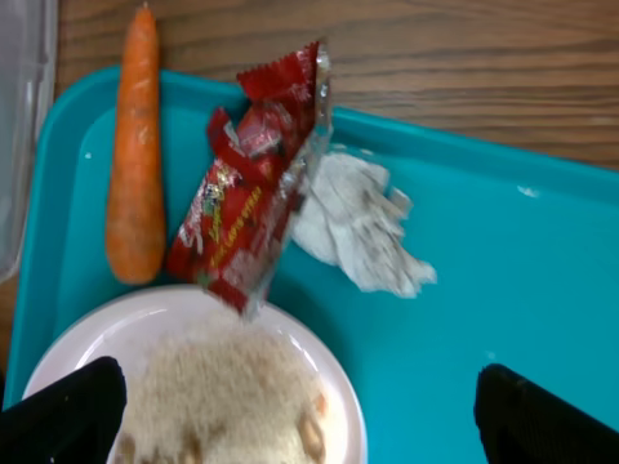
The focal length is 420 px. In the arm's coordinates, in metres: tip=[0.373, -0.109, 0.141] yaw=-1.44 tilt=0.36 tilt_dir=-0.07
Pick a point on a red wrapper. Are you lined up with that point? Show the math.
Red wrapper: pixel (232, 232)
Where the gripper would land: (280, 268)
Error right in the image ≈ -0.024 m
Error up in the image ≈ 0.021 m
Image right, in the arm's axes = (cos(yaw), sin(yaw)) = (cos(-1.44), sin(-1.44)) = (0.130, -0.991)
Image up, in the arm's axes = (-sin(yaw), cos(yaw)) = (0.991, 0.130)
Move = error right * image right + error up * image up = -0.024 * (0.130, -0.991) + 0.021 * (0.991, 0.130) = (0.018, 0.027) m
Goal = tip + move = (0.373, -0.109) + (0.018, 0.027) = (0.391, -0.082) m
Distance to move = sqrt(0.018^2 + 0.027^2) = 0.032 m
Lined up (within 0.02 m)? 0.032 >= 0.02, so no
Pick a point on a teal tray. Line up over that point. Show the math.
Teal tray: pixel (565, 245)
Where the gripper would land: (280, 268)
Error right in the image ≈ 0.165 m
Error up in the image ≈ 0.014 m
Image right, in the arm's axes = (cos(yaw), sin(yaw)) = (cos(-1.44), sin(-1.44)) = (0.130, -0.991)
Image up, in the arm's axes = (-sin(yaw), cos(yaw)) = (0.991, 0.130)
Move = error right * image right + error up * image up = 0.165 * (0.130, -0.991) + 0.014 * (0.991, 0.130) = (0.035, -0.162) m
Goal = tip + move = (0.373, -0.109) + (0.035, -0.162) = (0.408, -0.271) m
Distance to move = sqrt(0.035^2 + (-0.162)^2) = 0.166 m
Lined up already (within 0.02 m)? 0.166 >= 0.02, so no
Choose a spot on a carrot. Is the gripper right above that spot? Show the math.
Carrot: pixel (136, 217)
Where the gripper would land: (280, 268)
Error right in the image ≈ -0.069 m
Error up in the image ≈ 0.030 m
Image right, in the arm's axes = (cos(yaw), sin(yaw)) = (cos(-1.44), sin(-1.44)) = (0.130, -0.991)
Image up, in the arm's axes = (-sin(yaw), cos(yaw)) = (0.991, 0.130)
Move = error right * image right + error up * image up = -0.069 * (0.130, -0.991) + 0.030 * (0.991, 0.130) = (0.021, 0.072) m
Goal = tip + move = (0.373, -0.109) + (0.021, 0.072) = (0.394, -0.037) m
Distance to move = sqrt(0.021^2 + 0.072^2) = 0.075 m
Lined up (within 0.02 m)? 0.075 >= 0.02, so no
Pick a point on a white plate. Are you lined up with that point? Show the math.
White plate: pixel (147, 316)
Where the gripper would land: (280, 268)
Error right in the image ≈ -0.070 m
Error up in the image ≈ -0.024 m
Image right, in the arm's axes = (cos(yaw), sin(yaw)) = (cos(-1.44), sin(-1.44)) = (0.130, -0.991)
Image up, in the arm's axes = (-sin(yaw), cos(yaw)) = (0.991, 0.130)
Move = error right * image right + error up * image up = -0.070 * (0.130, -0.991) + (-0.024) * (0.991, 0.130) = (-0.033, 0.066) m
Goal = tip + move = (0.373, -0.109) + (-0.033, 0.066) = (0.340, -0.043) m
Distance to move = sqrt((-0.033)^2 + 0.066^2) = 0.074 m
Lined up (within 0.02 m)? 0.074 >= 0.02, so no
